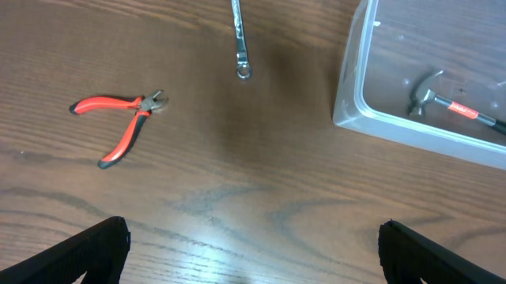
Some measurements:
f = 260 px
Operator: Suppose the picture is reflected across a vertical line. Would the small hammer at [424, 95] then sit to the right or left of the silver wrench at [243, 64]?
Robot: left
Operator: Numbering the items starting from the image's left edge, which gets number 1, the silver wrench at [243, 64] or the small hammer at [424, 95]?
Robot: the silver wrench
